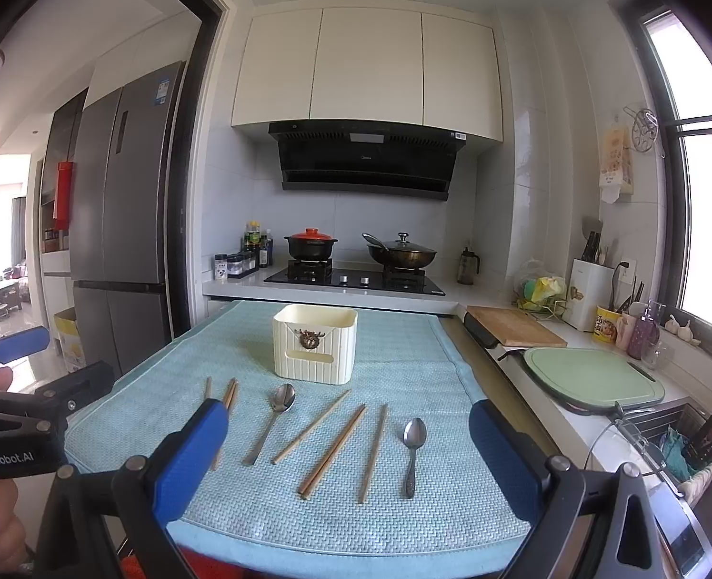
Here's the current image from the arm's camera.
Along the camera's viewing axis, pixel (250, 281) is 1.19 m out.
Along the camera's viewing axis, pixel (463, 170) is 1.52 m out.
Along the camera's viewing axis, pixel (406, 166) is 1.39 m out.
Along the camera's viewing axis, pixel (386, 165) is 1.39 m out.
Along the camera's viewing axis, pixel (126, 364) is 1.17 m out.
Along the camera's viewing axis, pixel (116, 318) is 1.12 m out.
